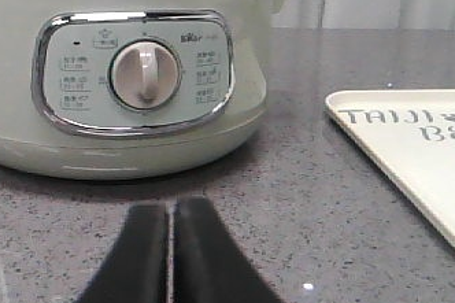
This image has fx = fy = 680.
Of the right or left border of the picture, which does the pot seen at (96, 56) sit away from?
right
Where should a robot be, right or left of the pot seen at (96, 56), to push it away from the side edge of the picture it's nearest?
left
